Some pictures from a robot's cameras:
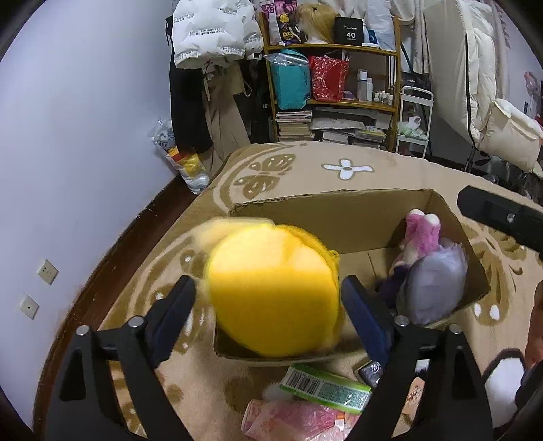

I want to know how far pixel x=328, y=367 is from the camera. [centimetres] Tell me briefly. Pixel x=328, y=367 appears at a camera distance of 17.7 cm.
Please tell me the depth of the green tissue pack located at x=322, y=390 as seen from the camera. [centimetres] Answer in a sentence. The range from the camera to the green tissue pack located at x=322, y=390 is 12.4 cm.
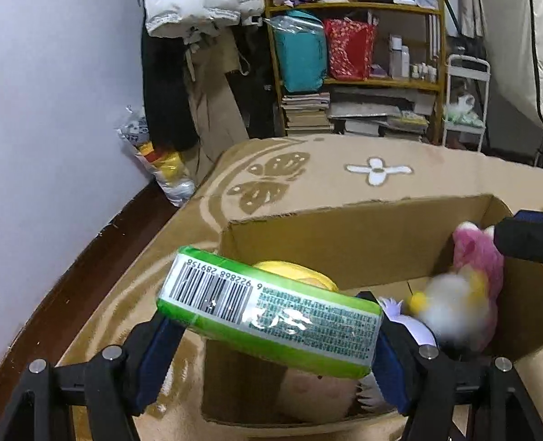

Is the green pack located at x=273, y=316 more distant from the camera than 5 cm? yes
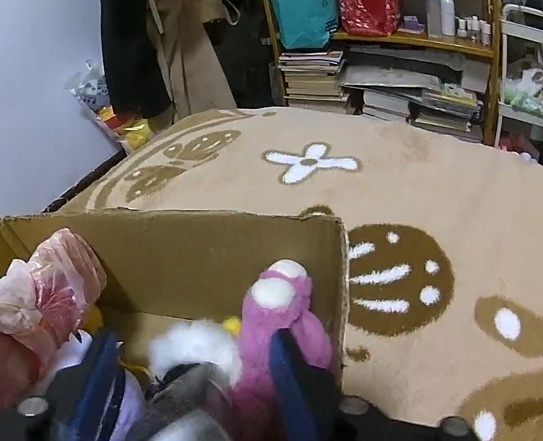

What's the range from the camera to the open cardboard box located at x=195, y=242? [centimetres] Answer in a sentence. The distance between the lens and the open cardboard box located at x=195, y=242 is 20.2 cm.
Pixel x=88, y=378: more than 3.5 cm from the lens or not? yes
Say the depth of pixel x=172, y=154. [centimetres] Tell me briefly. The distance from the camera to pixel x=172, y=154 is 50.8 cm.
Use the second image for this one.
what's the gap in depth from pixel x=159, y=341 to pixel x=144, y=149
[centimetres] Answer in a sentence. With pixel x=159, y=341 set to zero depth, pixel x=144, y=149 sits at 92.3 cm.
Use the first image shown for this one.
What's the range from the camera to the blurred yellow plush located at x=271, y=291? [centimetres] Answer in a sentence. Measured from the camera, the blurred yellow plush located at x=271, y=291 is 11.1 cm away.
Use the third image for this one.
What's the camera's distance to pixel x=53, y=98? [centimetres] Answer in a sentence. Seen from the camera, pixel x=53, y=98 lies at a depth of 99.1 cm.
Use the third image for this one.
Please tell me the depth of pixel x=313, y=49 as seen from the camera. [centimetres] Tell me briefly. Judging by eye, pixel x=313, y=49 is 100.8 cm from the camera.
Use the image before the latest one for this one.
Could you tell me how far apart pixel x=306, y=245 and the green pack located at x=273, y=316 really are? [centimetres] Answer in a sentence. Measured in 3D, the distance from pixel x=306, y=245 to the green pack located at x=273, y=316 is 14.4 cm.
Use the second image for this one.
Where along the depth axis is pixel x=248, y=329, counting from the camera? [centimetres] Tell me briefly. Pixel x=248, y=329 lies at roughly 8.4 cm from the camera.
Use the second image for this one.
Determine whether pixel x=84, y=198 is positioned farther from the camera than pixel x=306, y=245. yes
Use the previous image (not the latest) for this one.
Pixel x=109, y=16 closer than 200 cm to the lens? yes
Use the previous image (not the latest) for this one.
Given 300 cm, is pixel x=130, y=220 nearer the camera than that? yes
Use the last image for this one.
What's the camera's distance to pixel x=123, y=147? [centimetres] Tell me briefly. Judging by eye, pixel x=123, y=147 is 119.3 cm from the camera.
